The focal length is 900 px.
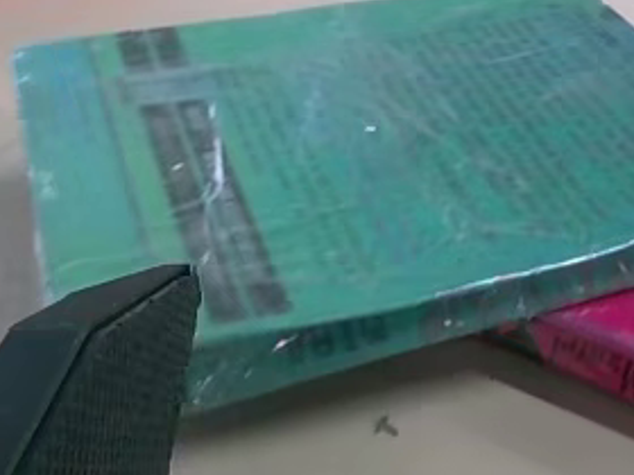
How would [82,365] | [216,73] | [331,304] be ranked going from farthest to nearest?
[216,73] > [331,304] > [82,365]

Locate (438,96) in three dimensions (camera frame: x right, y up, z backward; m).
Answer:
(0.043, 0.050, -0.311)

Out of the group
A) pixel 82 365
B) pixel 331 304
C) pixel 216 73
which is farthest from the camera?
pixel 216 73

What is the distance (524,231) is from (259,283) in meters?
0.078

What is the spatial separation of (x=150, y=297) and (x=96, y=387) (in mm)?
16

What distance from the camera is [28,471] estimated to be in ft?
0.212

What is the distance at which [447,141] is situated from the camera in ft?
0.953

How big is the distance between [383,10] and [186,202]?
13.8 cm

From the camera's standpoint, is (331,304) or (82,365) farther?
(331,304)

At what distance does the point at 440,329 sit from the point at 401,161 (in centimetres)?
6.3

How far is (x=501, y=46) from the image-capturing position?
340 millimetres

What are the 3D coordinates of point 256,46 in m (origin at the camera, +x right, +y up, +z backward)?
(-0.022, 0.071, -0.334)

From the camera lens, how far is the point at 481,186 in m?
0.272

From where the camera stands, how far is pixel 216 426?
0.820 feet

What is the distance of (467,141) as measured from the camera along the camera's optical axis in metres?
0.291

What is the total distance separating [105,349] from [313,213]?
18.5 cm

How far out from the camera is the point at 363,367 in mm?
270

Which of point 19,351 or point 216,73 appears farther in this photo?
point 216,73

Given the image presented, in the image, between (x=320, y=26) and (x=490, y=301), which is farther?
(x=320, y=26)

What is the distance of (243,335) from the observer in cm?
22.4

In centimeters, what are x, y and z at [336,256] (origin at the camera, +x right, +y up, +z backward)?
(0.6, -0.5, -24.7)

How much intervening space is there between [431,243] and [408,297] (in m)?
0.024

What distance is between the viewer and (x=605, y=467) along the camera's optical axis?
0.238m
